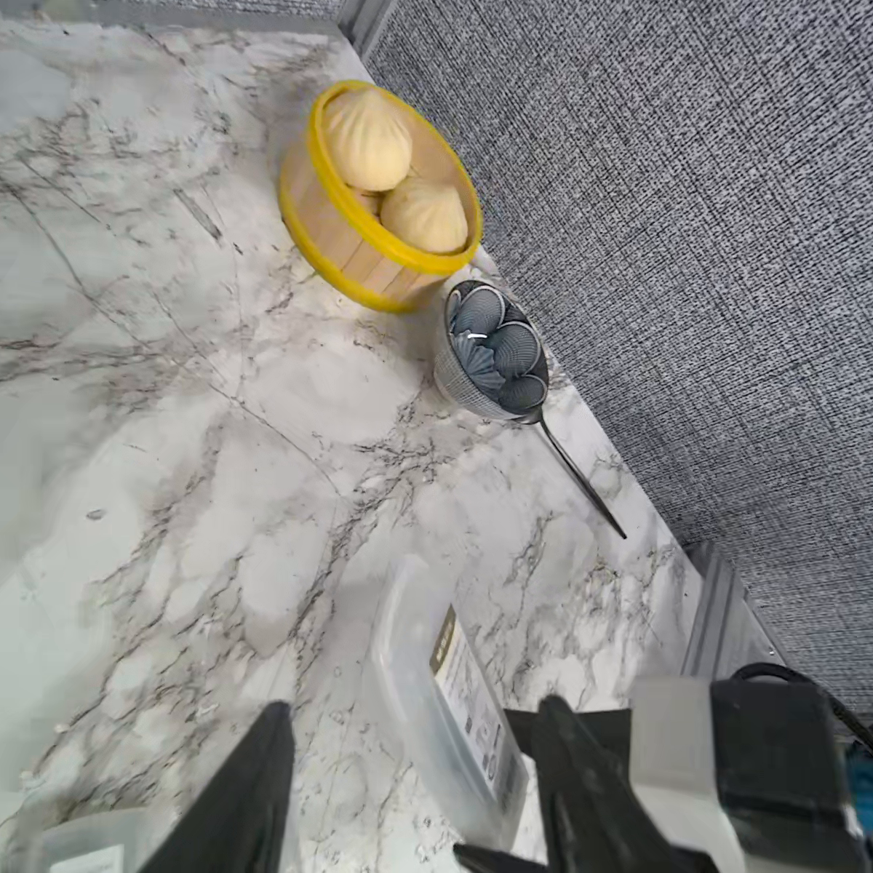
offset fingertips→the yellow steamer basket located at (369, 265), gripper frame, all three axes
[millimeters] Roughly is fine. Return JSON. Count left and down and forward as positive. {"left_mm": 26, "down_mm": -35, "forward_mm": 322}
